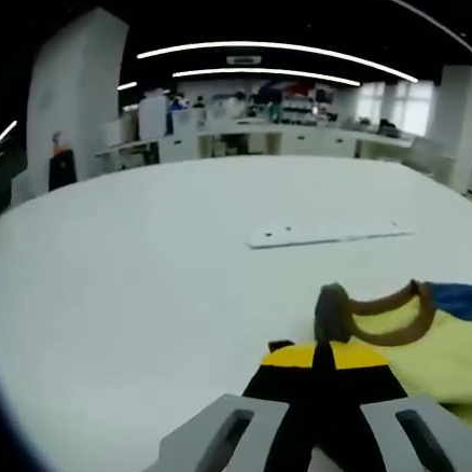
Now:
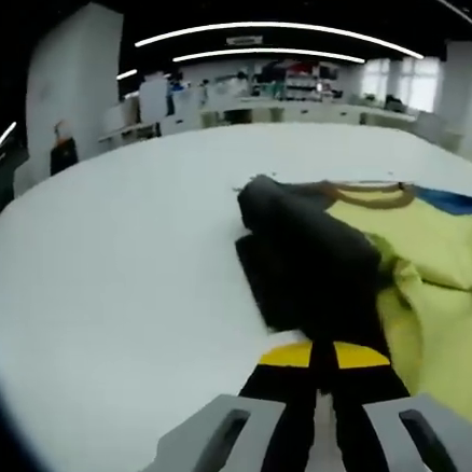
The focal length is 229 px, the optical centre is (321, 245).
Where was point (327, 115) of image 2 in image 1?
[322, 143]
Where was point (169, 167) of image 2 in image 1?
[174, 207]
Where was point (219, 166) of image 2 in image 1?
[226, 212]
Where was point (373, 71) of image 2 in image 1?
[368, 95]
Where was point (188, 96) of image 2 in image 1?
[187, 116]
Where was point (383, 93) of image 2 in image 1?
[377, 117]
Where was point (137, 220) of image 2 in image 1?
[150, 274]
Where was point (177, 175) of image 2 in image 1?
[184, 219]
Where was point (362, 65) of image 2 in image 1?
[357, 88]
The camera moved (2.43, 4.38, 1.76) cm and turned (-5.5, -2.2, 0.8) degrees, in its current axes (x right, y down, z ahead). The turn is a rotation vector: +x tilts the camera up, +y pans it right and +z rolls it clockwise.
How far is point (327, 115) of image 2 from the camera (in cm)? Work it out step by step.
Match in image 1: (322, 143)
Lens distortion: too large to triangulate
Depth: about 197.7 cm
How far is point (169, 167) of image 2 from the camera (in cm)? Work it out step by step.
Match in image 1: (174, 207)
Lens distortion: too large to triangulate
Depth: about 33.8 cm
